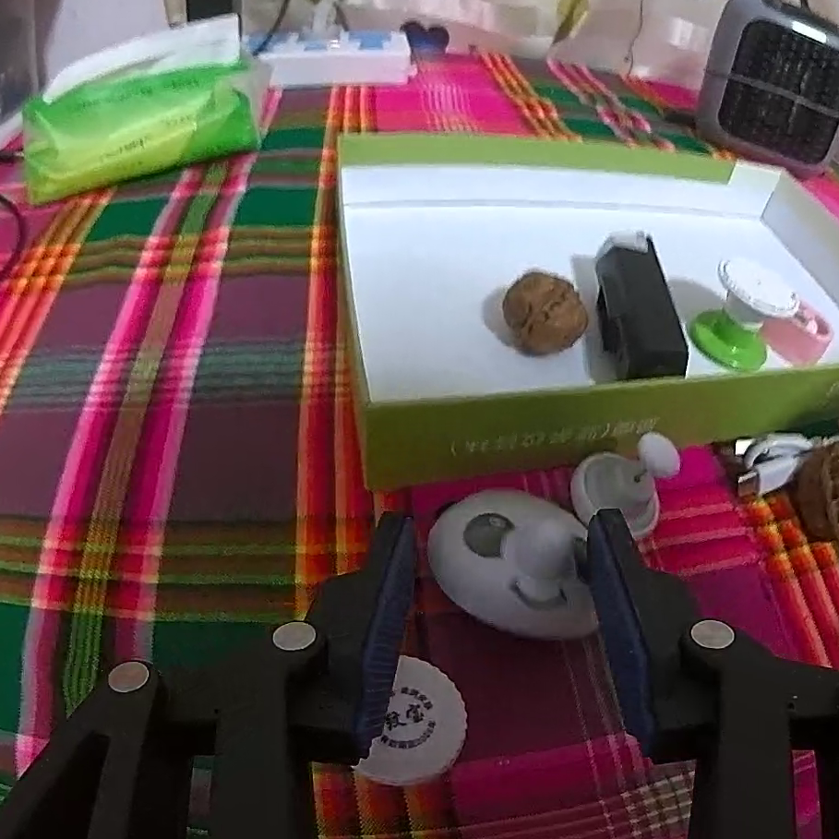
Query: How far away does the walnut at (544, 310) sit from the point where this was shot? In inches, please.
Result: 6.9 inches.
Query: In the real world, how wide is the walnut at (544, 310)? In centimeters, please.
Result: 2.5 centimeters.
